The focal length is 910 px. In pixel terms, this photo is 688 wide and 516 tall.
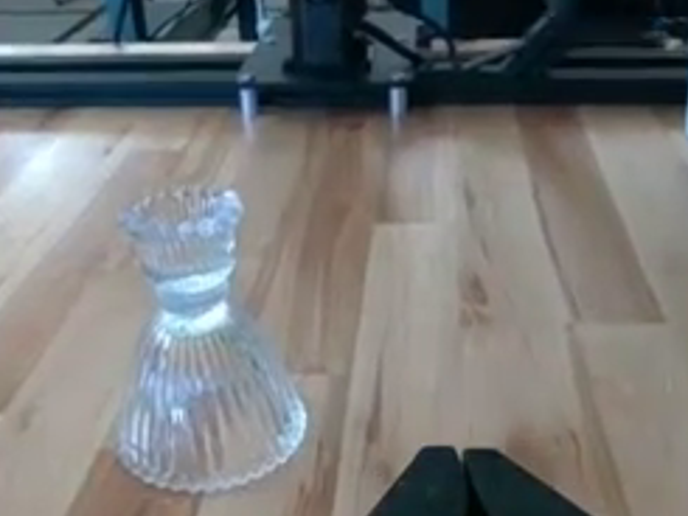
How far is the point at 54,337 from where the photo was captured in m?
0.410

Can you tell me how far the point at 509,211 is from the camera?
1.681ft

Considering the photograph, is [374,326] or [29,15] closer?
[374,326]

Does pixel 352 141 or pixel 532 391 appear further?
pixel 352 141

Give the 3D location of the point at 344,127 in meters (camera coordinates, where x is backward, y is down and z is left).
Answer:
(-0.651, -0.090, -0.001)

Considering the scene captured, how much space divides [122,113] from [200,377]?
1.408 feet

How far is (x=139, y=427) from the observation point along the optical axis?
32.4 cm

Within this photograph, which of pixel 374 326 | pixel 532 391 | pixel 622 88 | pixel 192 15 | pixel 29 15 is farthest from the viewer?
pixel 29 15

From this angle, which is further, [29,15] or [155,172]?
[29,15]

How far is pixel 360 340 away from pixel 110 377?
10.7cm

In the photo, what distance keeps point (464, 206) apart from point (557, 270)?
0.091 metres

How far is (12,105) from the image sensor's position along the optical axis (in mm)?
723

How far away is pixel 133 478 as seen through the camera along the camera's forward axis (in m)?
0.320

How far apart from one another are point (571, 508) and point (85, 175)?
0.544 meters

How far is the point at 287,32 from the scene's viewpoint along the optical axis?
29.70 inches

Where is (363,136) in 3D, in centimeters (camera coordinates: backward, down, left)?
(-63.2, -8.2, -1.4)

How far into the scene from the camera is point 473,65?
68.3 cm

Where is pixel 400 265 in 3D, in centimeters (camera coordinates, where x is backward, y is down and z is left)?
(-46.0, 0.4, -2.9)

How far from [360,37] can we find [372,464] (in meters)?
0.433

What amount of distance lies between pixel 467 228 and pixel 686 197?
135 mm

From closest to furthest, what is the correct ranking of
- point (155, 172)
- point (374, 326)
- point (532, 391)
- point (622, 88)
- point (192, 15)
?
point (532, 391) < point (374, 326) < point (155, 172) < point (622, 88) < point (192, 15)

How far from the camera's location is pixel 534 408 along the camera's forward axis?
0.346 metres

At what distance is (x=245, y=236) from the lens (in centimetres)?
49.9
